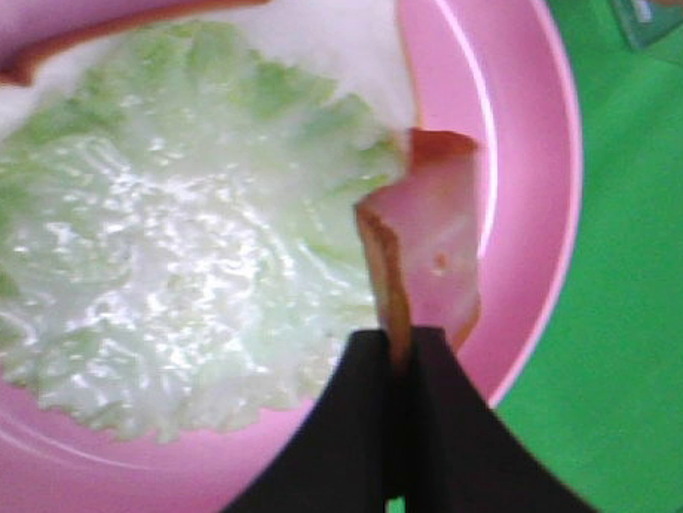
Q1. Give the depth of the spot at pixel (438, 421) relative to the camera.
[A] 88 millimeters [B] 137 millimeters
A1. A

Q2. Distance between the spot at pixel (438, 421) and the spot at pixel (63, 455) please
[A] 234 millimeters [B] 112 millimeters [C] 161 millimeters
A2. C

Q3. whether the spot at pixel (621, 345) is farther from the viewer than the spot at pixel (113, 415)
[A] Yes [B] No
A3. A

